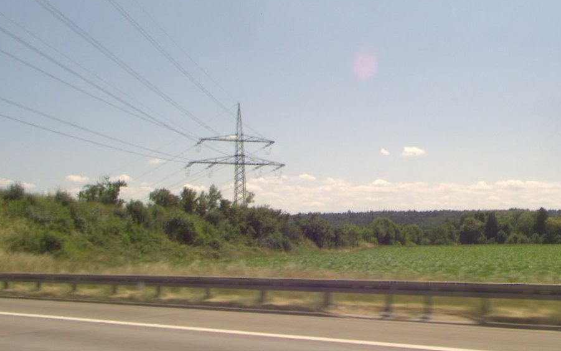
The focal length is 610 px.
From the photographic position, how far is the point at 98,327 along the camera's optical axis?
12.7 meters

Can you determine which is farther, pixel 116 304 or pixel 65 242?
pixel 65 242

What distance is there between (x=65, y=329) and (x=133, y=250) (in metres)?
38.0

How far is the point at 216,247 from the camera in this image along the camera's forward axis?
2571 inches

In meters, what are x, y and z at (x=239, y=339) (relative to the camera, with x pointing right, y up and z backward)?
(-0.72, -2.78, -10.66)

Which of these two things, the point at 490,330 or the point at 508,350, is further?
the point at 490,330

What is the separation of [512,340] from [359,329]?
3.00 m

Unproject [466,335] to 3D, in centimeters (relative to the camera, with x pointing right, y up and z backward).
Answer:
(337, -277, -1062)

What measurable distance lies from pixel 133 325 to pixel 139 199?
51.3 metres

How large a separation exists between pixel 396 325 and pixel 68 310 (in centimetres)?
911

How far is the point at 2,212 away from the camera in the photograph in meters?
47.3

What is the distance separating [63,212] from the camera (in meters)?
48.5

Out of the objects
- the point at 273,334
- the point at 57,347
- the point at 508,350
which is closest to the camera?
the point at 508,350

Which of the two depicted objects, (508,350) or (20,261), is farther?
(20,261)

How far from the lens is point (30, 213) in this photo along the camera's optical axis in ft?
162

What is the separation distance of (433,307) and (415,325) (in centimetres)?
438

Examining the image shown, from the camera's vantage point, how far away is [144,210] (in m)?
61.7

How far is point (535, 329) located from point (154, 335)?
7.22m

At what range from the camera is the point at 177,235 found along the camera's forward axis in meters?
61.9

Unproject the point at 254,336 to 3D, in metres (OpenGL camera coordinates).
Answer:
(-0.45, -2.78, -10.81)

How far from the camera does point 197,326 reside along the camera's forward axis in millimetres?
12470

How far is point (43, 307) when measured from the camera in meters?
17.6

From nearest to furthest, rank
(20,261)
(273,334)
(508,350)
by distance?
(508,350), (273,334), (20,261)
